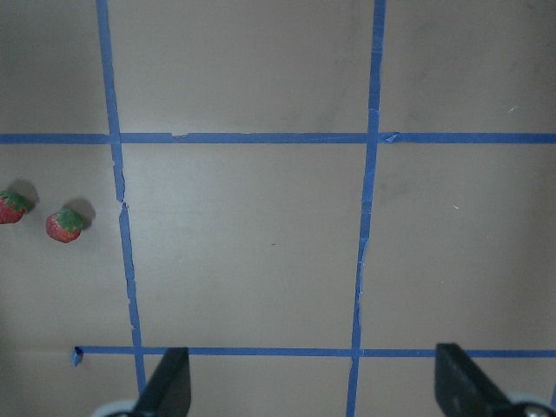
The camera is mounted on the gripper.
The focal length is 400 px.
Depth reading at the point at <49, 334>? Reply in plain English. Close to 44.2 centimeters.
How far away does the point at <284, 352> sit from the point where this was shot? Reply in plain English. Looks like 44.5 centimeters.
How far is the point at <515, 132> from where the picture was taken? Reply in plain English. Close to 37.2 centimeters.
Where along the depth axis is the point at <353, 247>, counting from the camera? Reply in plain English. Looks like 40.8 centimeters.
Depth to the point at <345, 61>, please. Reply in plain English. Its depth is about 35.7 centimeters.
Measure the straight-line distance from the point at <49, 334> to the point at <284, 352>. Reply in plain English. About 26.0 centimeters apart.
Please give distance of the point at <345, 61> from the point at <353, 247>. Reply in plain English. That's roughly 17.8 centimeters.
